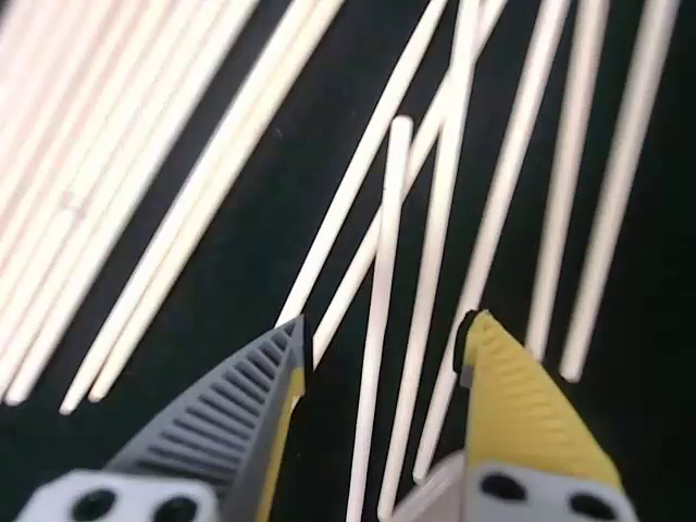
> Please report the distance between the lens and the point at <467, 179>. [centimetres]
About 14.9 centimetres
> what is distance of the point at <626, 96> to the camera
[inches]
About 5.7 inches
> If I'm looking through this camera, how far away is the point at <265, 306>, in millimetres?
About 162 millimetres
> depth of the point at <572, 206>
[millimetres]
About 156 millimetres
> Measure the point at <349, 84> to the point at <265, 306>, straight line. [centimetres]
About 7.4 centimetres
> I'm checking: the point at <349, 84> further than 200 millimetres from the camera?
Nope
